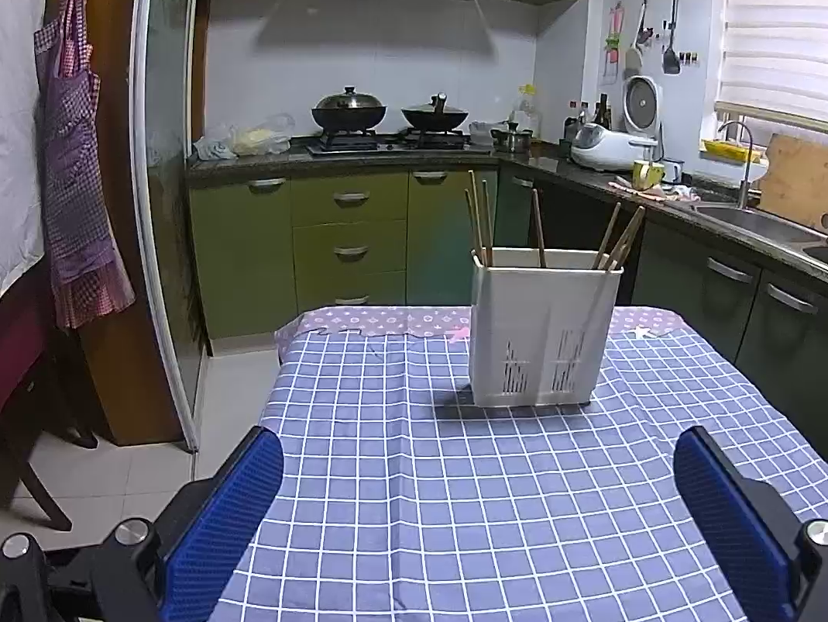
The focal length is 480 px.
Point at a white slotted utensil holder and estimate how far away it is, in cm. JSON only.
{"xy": [544, 326], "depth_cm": 46.6}
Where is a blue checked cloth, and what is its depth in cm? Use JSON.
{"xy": [481, 528], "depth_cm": 34.9}
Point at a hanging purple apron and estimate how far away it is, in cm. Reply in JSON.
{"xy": [78, 164], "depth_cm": 82.2}
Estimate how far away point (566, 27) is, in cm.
214.2
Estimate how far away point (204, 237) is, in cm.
160.3
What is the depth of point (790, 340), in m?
0.87
